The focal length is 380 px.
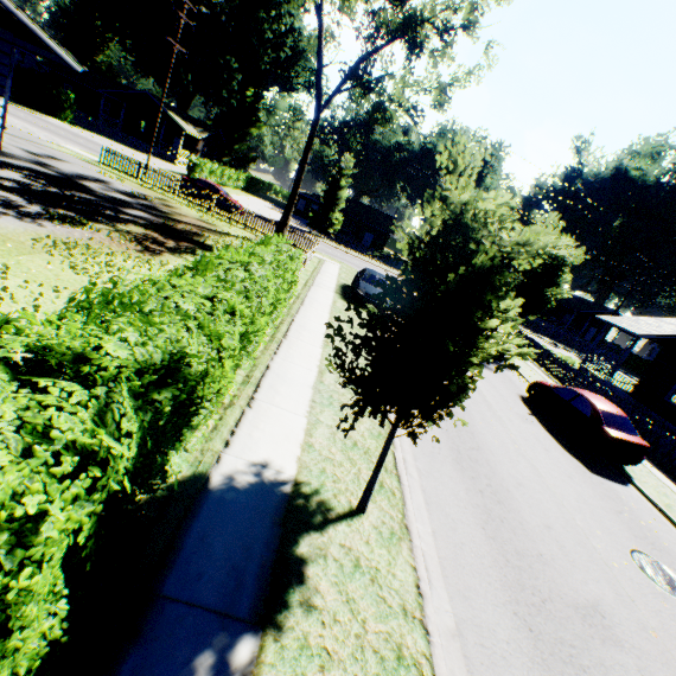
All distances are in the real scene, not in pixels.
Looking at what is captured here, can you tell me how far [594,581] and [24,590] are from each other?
8277mm

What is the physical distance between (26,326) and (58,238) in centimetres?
1017

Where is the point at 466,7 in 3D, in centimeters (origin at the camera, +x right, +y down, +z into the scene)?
(737, -1881, 2138)

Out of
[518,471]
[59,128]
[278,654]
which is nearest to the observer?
[278,654]

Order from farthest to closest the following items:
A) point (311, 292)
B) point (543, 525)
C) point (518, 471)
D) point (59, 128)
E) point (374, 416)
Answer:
1. point (59, 128)
2. point (311, 292)
3. point (518, 471)
4. point (543, 525)
5. point (374, 416)

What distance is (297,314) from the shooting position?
13465 millimetres

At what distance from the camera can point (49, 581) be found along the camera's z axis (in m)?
2.31

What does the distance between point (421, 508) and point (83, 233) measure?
511 inches

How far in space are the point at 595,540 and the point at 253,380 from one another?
26.6 feet

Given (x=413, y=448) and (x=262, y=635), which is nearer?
(x=262, y=635)

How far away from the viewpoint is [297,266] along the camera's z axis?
11308 mm

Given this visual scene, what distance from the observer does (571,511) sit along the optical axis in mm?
8588

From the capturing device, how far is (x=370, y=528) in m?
5.57

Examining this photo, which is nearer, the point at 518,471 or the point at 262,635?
the point at 262,635

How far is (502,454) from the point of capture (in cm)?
992

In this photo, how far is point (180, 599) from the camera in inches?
149

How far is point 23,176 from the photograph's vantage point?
52.0 ft

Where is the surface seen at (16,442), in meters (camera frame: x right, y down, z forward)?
(-1.90, 0.62, 2.34)

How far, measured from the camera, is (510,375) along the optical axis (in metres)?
19.0

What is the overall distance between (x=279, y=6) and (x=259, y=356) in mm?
62014

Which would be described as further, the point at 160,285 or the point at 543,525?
the point at 543,525

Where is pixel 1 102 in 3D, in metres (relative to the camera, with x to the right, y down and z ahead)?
(-8.03, -5.64, 9.50)

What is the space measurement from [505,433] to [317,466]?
750cm
